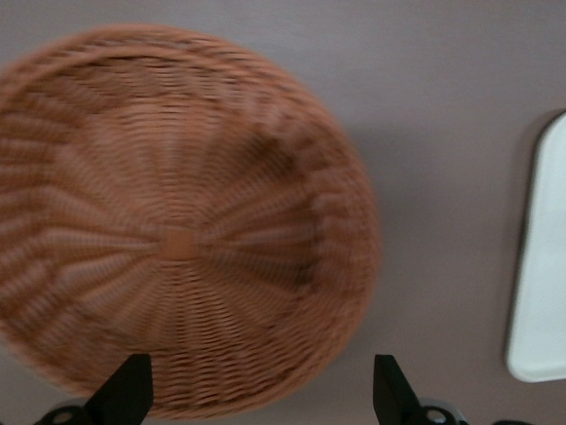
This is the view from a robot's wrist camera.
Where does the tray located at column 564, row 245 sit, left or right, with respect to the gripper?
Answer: Pretty sure it's right.
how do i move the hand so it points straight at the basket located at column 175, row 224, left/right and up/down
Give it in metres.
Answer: Move 0.080 meters to the left and 0.041 meters up to align with the basket located at column 175, row 224.
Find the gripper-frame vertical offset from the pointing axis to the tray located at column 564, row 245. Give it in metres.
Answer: Approximately 0.017 meters up.
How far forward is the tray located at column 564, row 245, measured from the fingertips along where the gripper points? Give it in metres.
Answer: Approx. 0.178 meters.
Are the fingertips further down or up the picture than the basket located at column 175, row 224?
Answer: The fingertips are further down in the picture.
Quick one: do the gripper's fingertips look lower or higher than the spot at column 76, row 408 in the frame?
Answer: The gripper's fingertips are higher in the frame.
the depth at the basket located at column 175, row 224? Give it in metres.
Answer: The depth is 0.298 meters.
